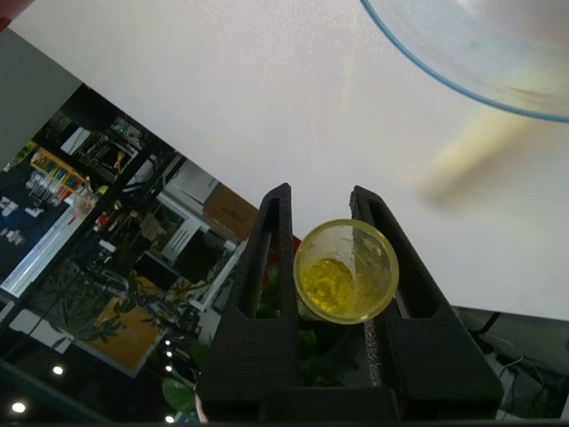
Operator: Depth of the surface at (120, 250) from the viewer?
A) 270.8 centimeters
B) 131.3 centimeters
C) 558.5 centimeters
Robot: A) 270.8 centimeters
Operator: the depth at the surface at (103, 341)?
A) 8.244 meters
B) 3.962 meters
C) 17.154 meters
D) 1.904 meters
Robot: B) 3.962 meters
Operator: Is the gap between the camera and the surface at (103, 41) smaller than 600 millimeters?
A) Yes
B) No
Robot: A) Yes
